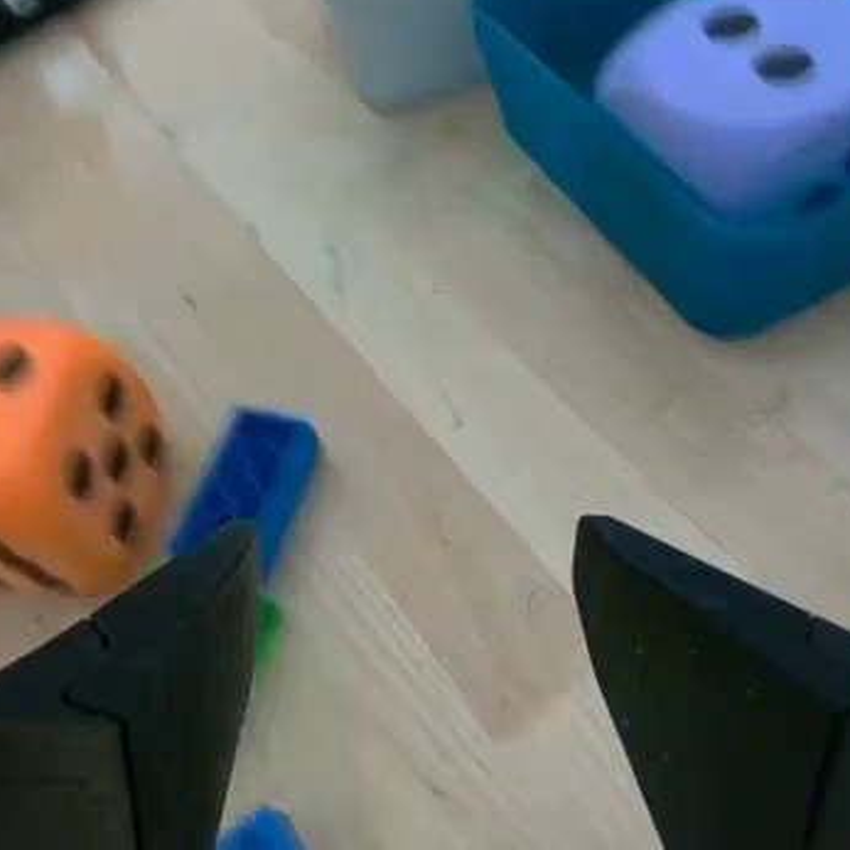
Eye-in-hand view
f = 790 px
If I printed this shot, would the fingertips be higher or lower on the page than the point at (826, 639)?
higher
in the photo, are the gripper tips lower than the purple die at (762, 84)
yes
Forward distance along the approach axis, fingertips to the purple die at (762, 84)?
6.6 inches
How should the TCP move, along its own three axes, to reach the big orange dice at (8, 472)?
left: 4.4 inches, then down: 1.9 inches, then forward: 4.9 inches
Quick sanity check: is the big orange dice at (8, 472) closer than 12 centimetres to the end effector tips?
no
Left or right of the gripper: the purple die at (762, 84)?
right
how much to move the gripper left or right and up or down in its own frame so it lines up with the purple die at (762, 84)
right: 4.7 inches, then up: 2.6 inches
